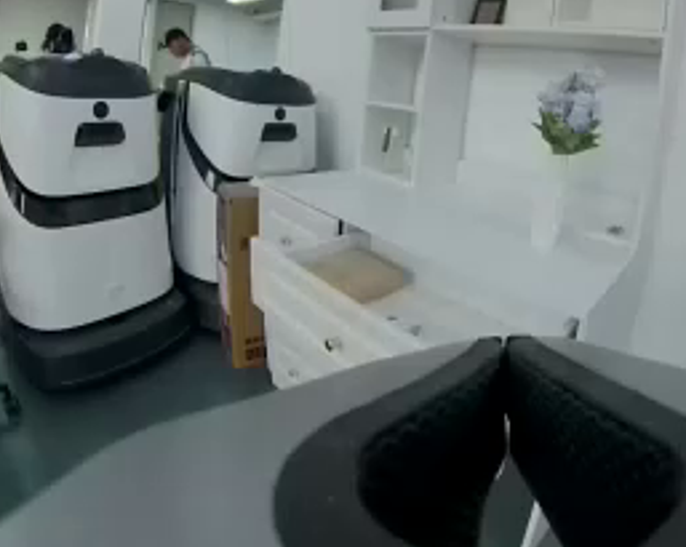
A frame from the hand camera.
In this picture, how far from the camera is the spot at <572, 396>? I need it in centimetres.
8.0 cm
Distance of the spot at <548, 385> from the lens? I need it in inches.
3.5 in
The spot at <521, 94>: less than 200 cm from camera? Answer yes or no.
yes
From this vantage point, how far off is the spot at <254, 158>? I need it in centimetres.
158.7 cm
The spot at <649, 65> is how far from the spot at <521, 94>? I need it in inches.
16.7 in
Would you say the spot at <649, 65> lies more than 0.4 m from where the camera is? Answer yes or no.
yes
